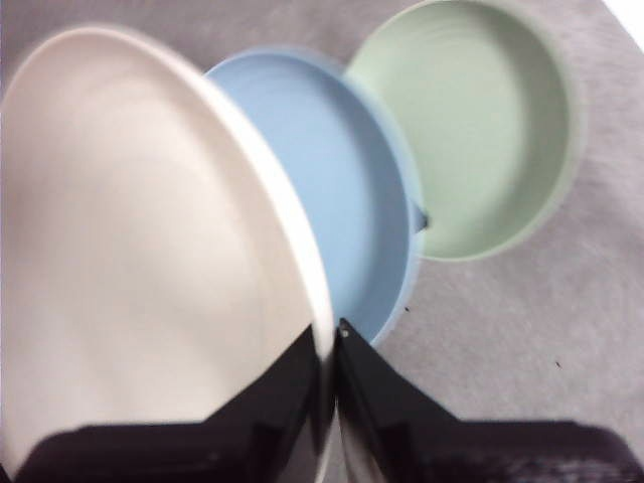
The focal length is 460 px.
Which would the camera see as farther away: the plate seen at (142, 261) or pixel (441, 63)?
Of the plate seen at (142, 261) and pixel (441, 63), the one with the larger depth is pixel (441, 63).
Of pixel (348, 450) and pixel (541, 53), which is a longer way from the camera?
Of pixel (348, 450) and pixel (541, 53), the more distant from the viewpoint is pixel (541, 53).
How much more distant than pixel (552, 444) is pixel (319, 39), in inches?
The difference in camera distance, pixel (319, 39) minus pixel (552, 444), is 16.4 inches.
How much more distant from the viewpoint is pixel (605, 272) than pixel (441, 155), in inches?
The depth of pixel (605, 272) minus the depth of pixel (441, 155) comes out to 4.9 inches.
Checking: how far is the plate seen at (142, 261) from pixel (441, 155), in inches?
A string stretched from the plate seen at (142, 261) to pixel (441, 155) would measure 10.4 inches.
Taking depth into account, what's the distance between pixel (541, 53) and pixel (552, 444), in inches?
The 3D distance between pixel (541, 53) and pixel (552, 444) comes to 12.9 inches.
